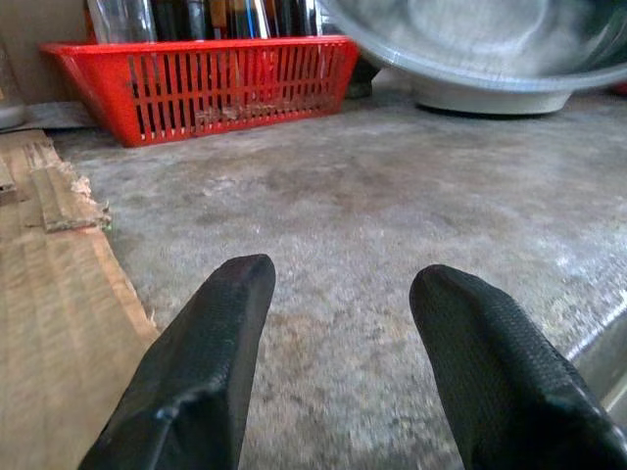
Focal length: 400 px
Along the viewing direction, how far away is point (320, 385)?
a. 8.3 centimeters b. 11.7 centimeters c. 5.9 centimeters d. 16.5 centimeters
b

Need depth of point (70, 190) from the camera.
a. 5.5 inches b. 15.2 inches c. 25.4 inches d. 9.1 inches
d

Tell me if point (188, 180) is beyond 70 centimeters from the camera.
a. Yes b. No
b

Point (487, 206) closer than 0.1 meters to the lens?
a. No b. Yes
a

